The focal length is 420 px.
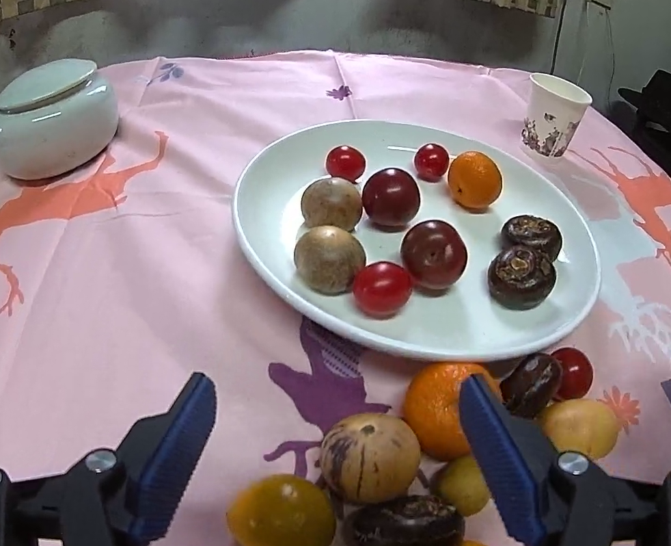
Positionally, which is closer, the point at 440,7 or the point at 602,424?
the point at 602,424

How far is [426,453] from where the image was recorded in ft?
0.57

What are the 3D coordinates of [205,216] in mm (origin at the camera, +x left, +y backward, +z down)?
(95, -294, -41)

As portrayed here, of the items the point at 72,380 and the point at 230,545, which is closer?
the point at 230,545

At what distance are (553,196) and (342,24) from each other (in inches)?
32.32

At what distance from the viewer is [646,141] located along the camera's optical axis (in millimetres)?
1001

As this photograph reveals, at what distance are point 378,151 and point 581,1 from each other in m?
1.11

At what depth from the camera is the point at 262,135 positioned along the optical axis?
380 mm

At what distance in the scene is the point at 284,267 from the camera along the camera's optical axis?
0.24 metres

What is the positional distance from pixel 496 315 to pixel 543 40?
1113 millimetres

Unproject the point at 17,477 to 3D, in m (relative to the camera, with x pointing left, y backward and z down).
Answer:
(0.157, -0.145, 0.102)

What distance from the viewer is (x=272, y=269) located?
0.753 ft

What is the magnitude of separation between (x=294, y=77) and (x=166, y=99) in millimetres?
161

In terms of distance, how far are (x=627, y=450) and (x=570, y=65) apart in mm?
1236

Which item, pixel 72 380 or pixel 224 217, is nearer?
pixel 72 380

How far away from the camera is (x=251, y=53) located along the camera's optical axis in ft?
3.00

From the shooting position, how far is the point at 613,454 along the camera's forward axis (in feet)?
0.60

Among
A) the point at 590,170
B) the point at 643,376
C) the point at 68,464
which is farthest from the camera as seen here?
the point at 590,170

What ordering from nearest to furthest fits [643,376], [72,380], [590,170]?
[72,380] → [643,376] → [590,170]

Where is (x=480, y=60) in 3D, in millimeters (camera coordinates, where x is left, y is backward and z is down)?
(-405, -1014, -590)

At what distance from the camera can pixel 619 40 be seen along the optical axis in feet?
3.19

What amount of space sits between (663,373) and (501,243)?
0.16m

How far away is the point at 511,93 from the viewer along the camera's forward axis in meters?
0.52
